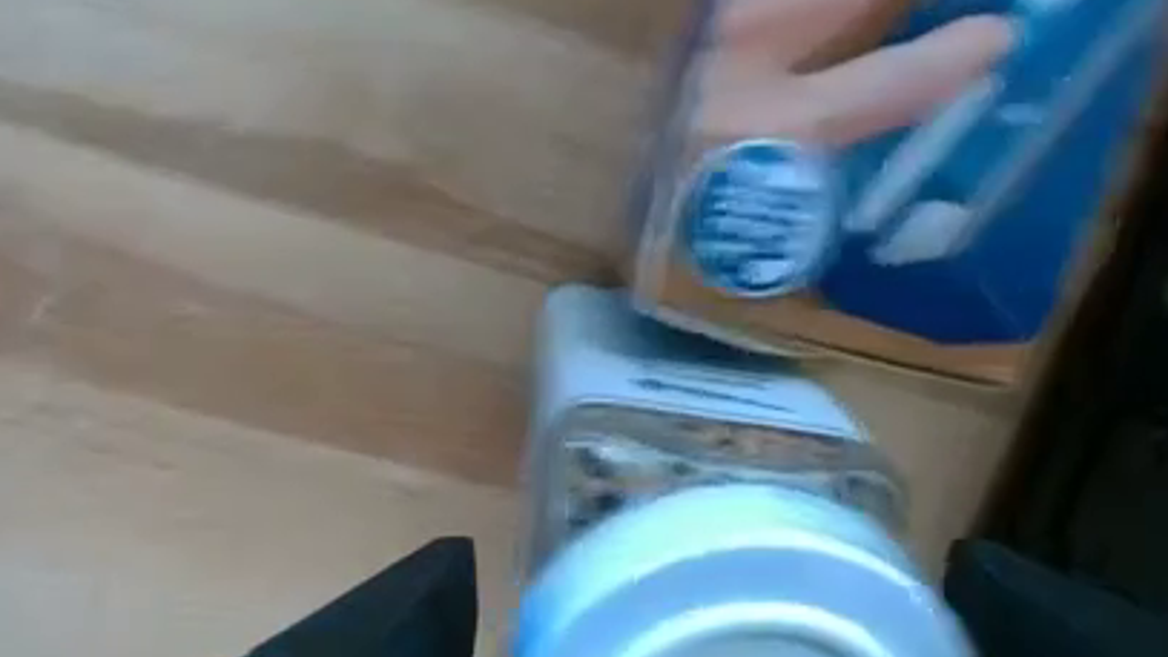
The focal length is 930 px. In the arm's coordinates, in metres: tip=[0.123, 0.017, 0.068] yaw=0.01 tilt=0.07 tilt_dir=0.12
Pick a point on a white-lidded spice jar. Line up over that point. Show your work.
White-lidded spice jar: pixel (727, 615)
Spot straight below the gripper: (717, 572)
Error right in the picture ~ -0.003 m
Error up in the picture ~ 0.008 m (as if seen from straight overhead; perspective puts the point's pixel below the landing spot)
Picture right, in the arm's axes = (cos(yaw), sin(yaw)) = (cos(0.01), sin(0.01)) = (1.000, 0.010)
Picture up, in the arm's axes = (-sin(yaw), cos(yaw)) = (-0.010, 1.000)
Move = error right * picture right + error up * picture up = -0.003 * (1.000, 0.010) + 0.008 * (-0.010, 1.000) = (-0.003, 0.008) m
New position = tip + move = (0.123, 0.017) + (-0.003, 0.008) = (0.120, 0.025) m
Length of the move = sqrt((-0.003)**2 + 0.008**2) = 0.009 m
Lined up before the move (within 0.02 m)? 0.009 < 0.02, so yes
